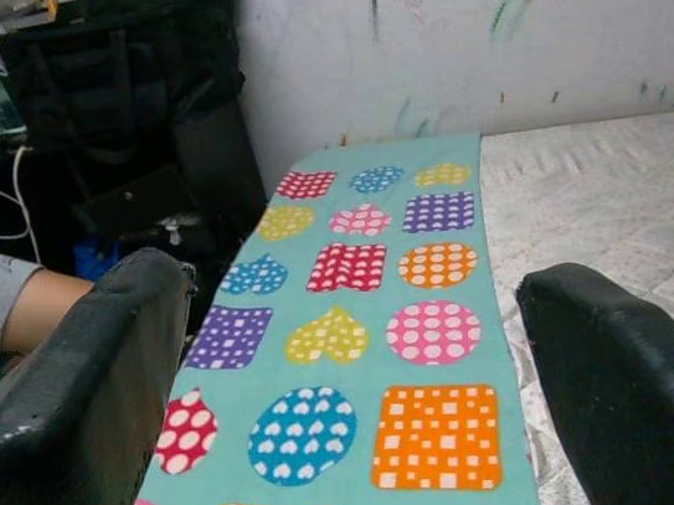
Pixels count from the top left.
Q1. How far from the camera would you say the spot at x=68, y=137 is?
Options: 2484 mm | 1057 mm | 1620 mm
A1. 1057 mm

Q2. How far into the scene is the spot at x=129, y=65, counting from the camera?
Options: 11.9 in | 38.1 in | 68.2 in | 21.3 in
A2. 38.1 in

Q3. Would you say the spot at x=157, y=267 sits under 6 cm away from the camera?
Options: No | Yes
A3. No

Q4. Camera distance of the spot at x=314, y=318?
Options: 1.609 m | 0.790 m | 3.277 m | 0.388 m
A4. 0.790 m

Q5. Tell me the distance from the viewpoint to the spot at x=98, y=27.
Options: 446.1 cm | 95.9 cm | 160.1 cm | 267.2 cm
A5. 95.9 cm

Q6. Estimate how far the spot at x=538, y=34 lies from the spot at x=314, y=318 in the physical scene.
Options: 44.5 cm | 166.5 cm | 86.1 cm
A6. 86.1 cm

